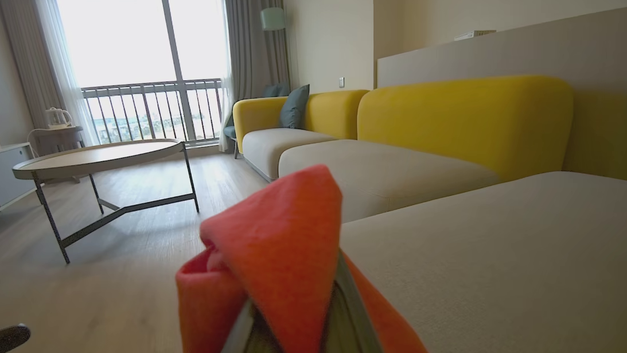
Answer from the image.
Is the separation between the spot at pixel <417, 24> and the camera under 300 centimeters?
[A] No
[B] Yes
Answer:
B
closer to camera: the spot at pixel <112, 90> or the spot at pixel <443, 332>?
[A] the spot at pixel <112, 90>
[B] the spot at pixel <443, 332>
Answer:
B
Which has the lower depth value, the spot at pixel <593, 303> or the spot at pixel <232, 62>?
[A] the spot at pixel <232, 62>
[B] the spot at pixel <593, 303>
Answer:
B
